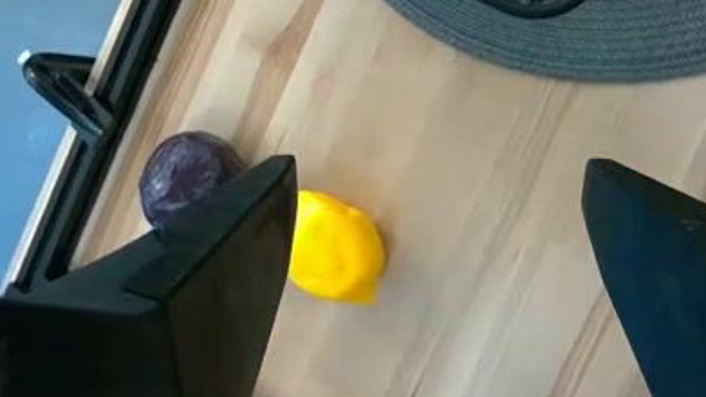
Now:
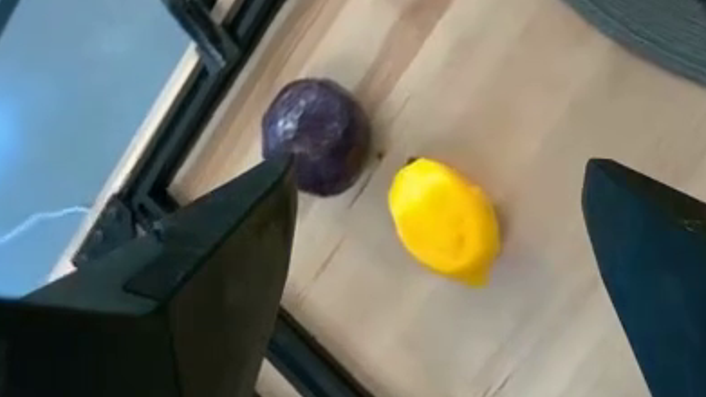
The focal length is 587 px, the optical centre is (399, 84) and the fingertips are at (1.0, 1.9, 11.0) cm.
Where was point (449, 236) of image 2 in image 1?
[329, 262]
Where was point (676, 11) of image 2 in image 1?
[501, 16]
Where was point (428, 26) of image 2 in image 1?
[290, 63]
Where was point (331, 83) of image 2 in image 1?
[203, 135]
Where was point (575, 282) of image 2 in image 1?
[458, 285]
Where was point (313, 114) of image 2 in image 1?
[183, 168]
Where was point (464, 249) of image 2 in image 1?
[346, 272]
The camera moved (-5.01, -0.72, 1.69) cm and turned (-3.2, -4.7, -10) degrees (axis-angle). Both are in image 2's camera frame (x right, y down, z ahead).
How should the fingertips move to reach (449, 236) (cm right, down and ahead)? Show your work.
Match in image 1: (329, 262)
Lens distortion: small
Without the rotation = (329, 262) rotated by (3.2, 4.7, 10) degrees = (352, 215)
Disparity in x = 352 - 449 = -97 px
Pixels from centre = 352 - 399 = -47 px
Depth = (focal length · move right - pixels from centre · move ahead) / disparity = (587 · (-5.01) - (-47) · 1.69) / (-97) = (-2940.87 - (-79.43)) / (-97) = -2861.44 / (-97) = 29.5 cm
Right of the camera = (x - centre x) · depth / focal length = (449 - 399) · 29.5 / 587 = 2.5 cm
Down from the camera = (y - centre y) · depth / focal length = (236 - 84) · 29.5 / 587 = 7.6 cm
Offset = (right, down, depth) - fingertips = (2.5, 7.6, 29.5) - (1.0, 1.9, 11.0) = (1.5, 5.7, 18.5) cm
Between the fingers? no
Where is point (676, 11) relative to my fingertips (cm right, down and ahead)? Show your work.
Match in image 1: (501, 16)
Lens distortion: small
Without the rotation = (501, 16) rotated by (3.2, 4.7, 10) degrees = (566, 5)
Disparity in x = 566 - 676 = -110 px
Pixels from centre = 566 - 399 = 167 px
Depth = (focal length · move right - pixels from centre · move ahead) / disparity = (587 · (-5.01) - 167 · 1.69) / (-110) = (-2940.87 - 282.23) / (-110) = -3223.1 / (-110) = 29.3 cm
Right of the camera = (x - centre x) · depth / focal length = (676 - 399) · 29.3 / 587 = 13.8 cm
Down from the camera = (y - centre y) · depth / focal length = (11 - 84) · 29.3 / 587 = -3.6 cm
Offset = (right, down, depth) - fingertips = (13.8, -3.6, 29.3) - (1.0, 1.9, 11.0) = (12.8, -5.5, 18.3) cm
Between the fingers? no
